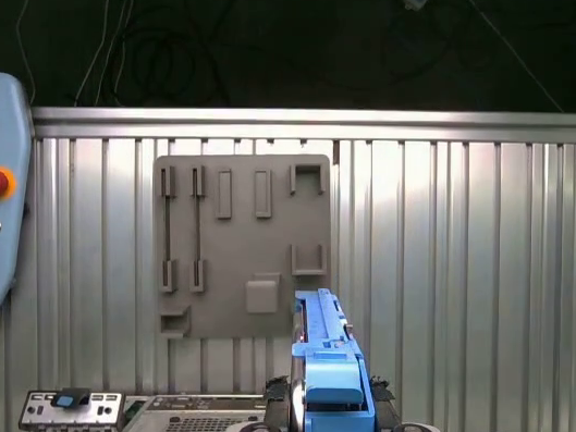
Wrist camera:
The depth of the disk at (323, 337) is 168 mm.
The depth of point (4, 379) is 523 mm.
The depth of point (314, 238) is 515 mm.
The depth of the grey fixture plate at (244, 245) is 514 mm.
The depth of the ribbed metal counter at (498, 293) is 521 mm.
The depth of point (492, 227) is 524 mm.
